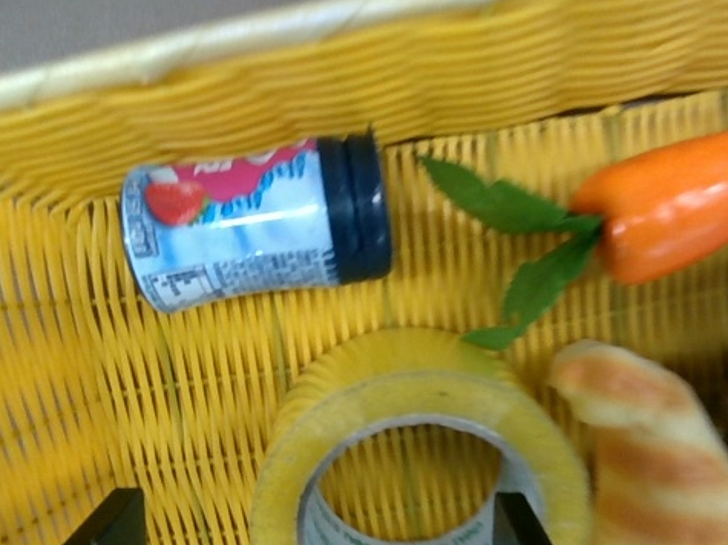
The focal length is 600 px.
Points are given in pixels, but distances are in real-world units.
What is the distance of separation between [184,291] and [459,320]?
0.103 m

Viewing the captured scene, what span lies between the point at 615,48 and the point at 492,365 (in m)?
0.107

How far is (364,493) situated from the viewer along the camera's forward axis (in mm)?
243

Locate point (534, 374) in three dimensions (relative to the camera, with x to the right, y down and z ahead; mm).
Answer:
(67, 40, 231)

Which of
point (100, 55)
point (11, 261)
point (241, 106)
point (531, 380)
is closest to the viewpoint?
point (100, 55)

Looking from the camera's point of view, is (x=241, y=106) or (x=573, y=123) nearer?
(x=241, y=106)

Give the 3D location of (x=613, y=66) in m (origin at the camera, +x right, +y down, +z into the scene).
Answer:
(0.079, -0.066, 0.189)

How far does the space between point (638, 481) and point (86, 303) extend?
21.2cm

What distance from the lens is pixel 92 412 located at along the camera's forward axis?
22.9cm

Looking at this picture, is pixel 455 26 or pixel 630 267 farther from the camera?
pixel 630 267

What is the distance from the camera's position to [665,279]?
224 mm

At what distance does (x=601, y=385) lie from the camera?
207mm

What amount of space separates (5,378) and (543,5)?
20.2 centimetres

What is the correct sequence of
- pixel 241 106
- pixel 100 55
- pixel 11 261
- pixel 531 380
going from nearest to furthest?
1. pixel 100 55
2. pixel 241 106
3. pixel 11 261
4. pixel 531 380

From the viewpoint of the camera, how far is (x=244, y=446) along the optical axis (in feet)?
0.774

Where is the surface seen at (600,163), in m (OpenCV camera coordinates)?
(0.086, -0.040, 0.217)

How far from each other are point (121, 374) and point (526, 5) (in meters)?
0.193

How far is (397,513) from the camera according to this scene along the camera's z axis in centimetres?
24.3

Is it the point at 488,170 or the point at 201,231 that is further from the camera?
the point at 488,170

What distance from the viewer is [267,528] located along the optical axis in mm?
190

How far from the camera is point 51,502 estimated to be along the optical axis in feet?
0.689

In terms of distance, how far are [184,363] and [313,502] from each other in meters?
0.073

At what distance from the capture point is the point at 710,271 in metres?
0.223
